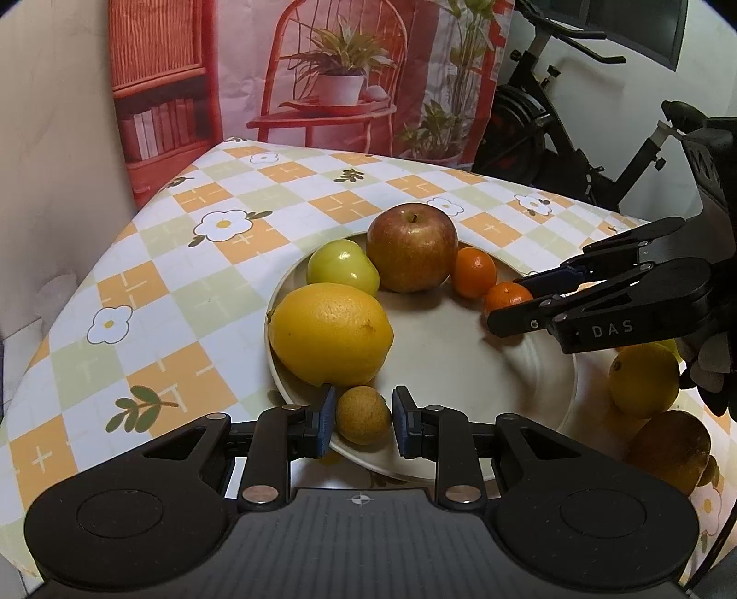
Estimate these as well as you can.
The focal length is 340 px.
- depth of the surface at <549, 465> (mm): 63
- depth at the surface at <552, 437> (mm): 79
- the surface at <196, 459> depth from viewpoint (mm): 69
- camera-to-surface at <576, 179> distance (mm): 1047
- the surface at <408, 157> camera distance (mm): 1054
